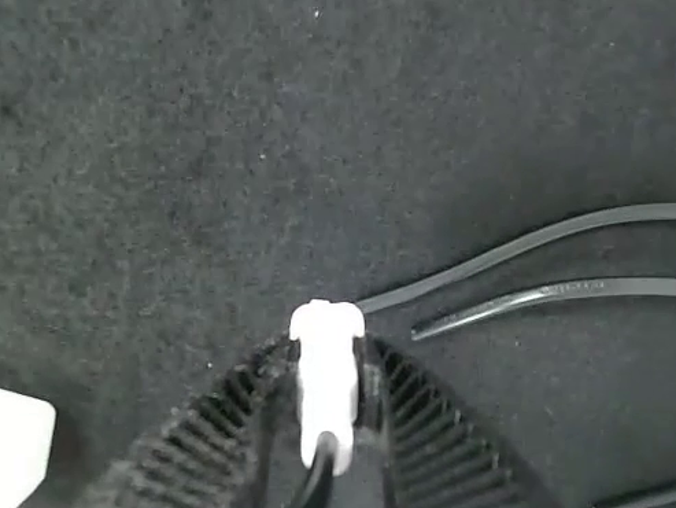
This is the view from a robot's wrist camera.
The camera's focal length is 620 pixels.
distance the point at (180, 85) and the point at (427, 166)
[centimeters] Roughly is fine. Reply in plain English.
About 7 centimeters apart.
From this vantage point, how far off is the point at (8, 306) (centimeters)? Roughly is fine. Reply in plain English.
Maybe 18 centimeters.
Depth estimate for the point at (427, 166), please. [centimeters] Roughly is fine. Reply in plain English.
17 centimeters.
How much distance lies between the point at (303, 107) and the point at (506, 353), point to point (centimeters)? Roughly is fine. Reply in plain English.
My estimate is 9 centimeters.
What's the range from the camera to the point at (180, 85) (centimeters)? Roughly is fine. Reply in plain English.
Close to 17 centimeters.
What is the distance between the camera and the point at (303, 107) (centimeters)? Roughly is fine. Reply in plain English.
Somewhere near 17 centimeters.
